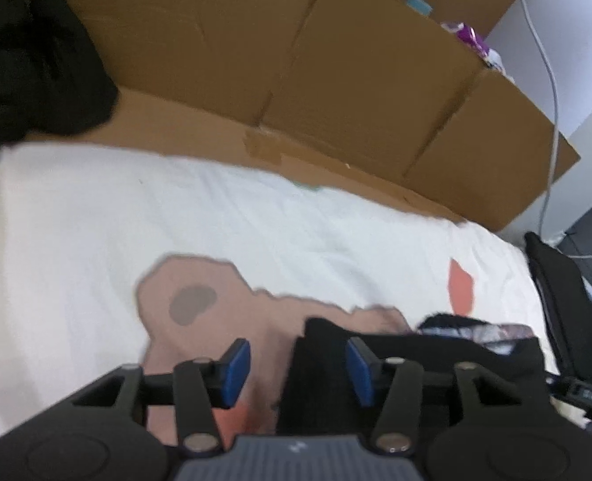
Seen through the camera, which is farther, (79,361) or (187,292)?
(187,292)

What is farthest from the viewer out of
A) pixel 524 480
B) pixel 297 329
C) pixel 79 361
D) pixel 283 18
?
pixel 283 18

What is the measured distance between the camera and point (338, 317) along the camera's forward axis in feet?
0.764

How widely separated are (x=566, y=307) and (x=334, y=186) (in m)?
0.428

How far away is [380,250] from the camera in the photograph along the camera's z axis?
30.8 cm

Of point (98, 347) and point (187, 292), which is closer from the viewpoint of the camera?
point (98, 347)

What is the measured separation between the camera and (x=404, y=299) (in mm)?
281

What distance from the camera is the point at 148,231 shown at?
20.8 cm

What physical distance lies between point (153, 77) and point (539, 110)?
49.4cm

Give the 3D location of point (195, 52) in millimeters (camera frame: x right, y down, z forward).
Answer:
(-115, -219, 321)

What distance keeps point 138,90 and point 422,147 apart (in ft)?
1.220

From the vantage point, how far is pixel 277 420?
0.535 feet

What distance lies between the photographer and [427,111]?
365 millimetres

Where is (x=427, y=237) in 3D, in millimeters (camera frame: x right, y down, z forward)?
(153, -5, 363)

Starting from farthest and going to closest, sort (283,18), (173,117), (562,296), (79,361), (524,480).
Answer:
(562,296) > (173,117) > (283,18) > (79,361) > (524,480)

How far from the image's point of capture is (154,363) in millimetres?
157

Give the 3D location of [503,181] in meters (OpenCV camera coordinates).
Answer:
(0.316, -0.097, 0.425)

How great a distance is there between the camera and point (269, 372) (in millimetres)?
186

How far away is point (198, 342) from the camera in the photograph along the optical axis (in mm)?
178

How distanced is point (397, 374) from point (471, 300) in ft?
0.996

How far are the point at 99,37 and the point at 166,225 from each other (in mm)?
288

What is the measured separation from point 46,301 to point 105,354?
0.048m

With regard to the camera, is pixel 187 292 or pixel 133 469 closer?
pixel 133 469
